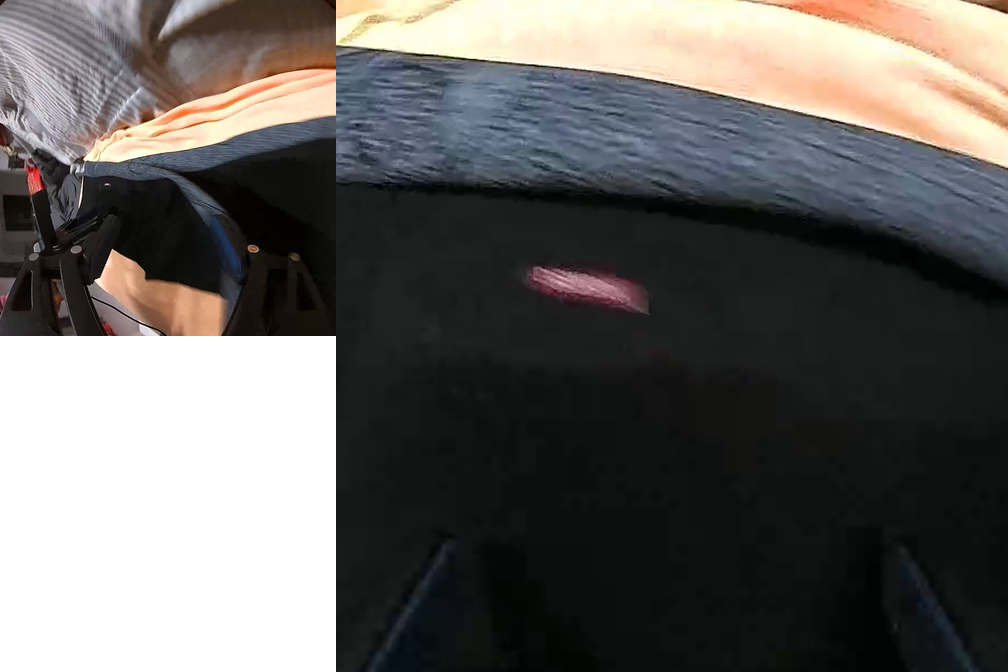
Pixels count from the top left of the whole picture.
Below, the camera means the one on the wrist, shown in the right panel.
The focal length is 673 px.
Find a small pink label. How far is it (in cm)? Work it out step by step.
Position in the image: (587, 287)
Edge pixels: (524, 276), (646, 297)
Apparent span = sqrt((646 - 524)^2 + (297 - 276)^2) = 124 px
Actual span ≈ 2.8 cm
Depth = focal length * actual span / apparent span = 673 * 2.8 / 124 = 15.2 cm
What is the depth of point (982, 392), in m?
0.142
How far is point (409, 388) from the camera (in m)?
0.140
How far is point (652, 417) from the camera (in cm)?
14.0
